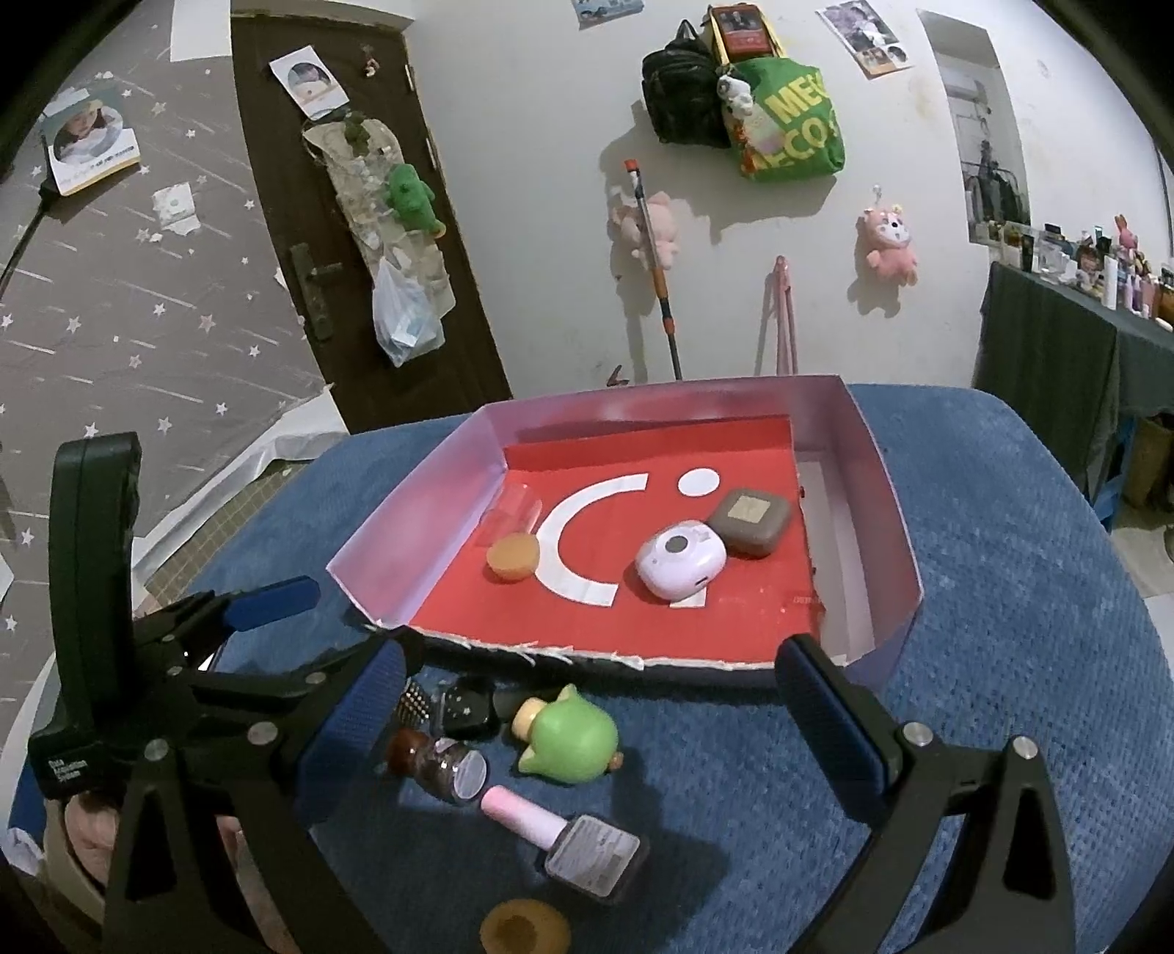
Between the red-floored cardboard tray at (440, 544) and the brown case at (748, 521), what's the distance? Roughly is fine. Use a full sentence.
=> Measured in 3D, the distance from the red-floored cardboard tray to the brown case is 233 millimetres.
For the pink-capped bottle at (564, 836) and the white round gadget, whose distance to the camera is larger? Use a full sentence.
=> For the pink-capped bottle at (564, 836) versus the white round gadget, the deeper object is the white round gadget.
Camera distance of the green toy? Roughly is fine. Use a full sentence.
=> The green toy sits 169 millimetres from the camera.
how far is the brown-capped glitter bottle at (440, 763) from the pink-capped bottle at (564, 836) in real life
Roughly is fine. Use a full sentence.
=> The Euclidean distance from the pink-capped bottle at (564, 836) to the brown-capped glitter bottle at (440, 763) measures 69 millimetres.
How distant is the orange lid at (513, 556) from the green toy at (569, 740)? Roughly is fine. Use a full sentence.
=> Measured in 3D, the distance from the green toy to the orange lid is 152 millimetres.
What would you say the width of the white round gadget is? Roughly is fine. Use a full sentence.
=> From the image, the width of the white round gadget is estimated at 51 millimetres.
